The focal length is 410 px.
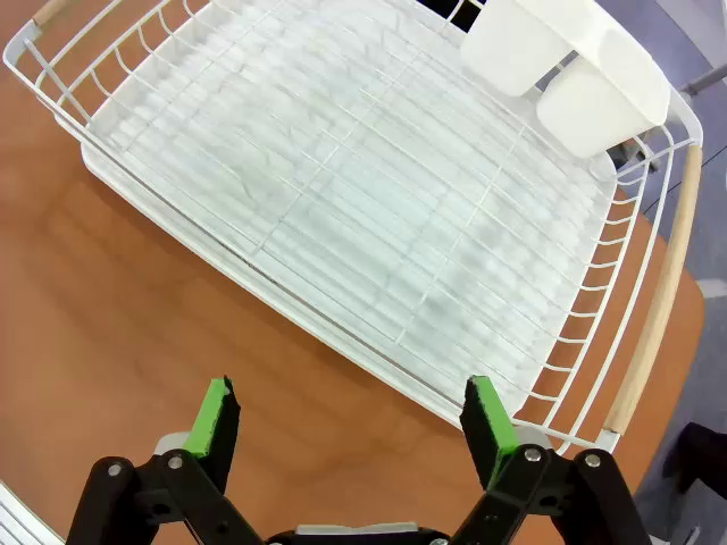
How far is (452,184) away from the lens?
330 mm

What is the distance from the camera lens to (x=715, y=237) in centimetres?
120.7

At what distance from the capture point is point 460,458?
0.305 metres

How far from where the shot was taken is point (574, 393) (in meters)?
0.331

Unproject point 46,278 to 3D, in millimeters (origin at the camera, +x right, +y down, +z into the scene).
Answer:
(-255, -1, 260)

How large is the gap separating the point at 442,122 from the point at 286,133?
0.441ft

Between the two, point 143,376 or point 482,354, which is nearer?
point 143,376

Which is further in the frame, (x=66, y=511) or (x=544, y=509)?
(x=66, y=511)

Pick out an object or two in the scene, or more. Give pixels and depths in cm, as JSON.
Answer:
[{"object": "white dish rack", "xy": [319, 193], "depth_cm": 30.9}]

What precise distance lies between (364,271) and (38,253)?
0.888ft

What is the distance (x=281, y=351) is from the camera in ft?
0.952

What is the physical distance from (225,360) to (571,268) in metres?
0.305

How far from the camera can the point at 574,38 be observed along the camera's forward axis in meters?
0.217

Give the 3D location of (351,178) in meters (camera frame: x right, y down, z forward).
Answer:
(-0.010, -0.079, 0.315)

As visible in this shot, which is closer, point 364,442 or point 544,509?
point 544,509

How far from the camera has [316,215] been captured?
30.6 cm

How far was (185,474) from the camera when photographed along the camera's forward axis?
0.088 meters

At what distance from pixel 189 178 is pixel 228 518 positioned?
0.272 metres
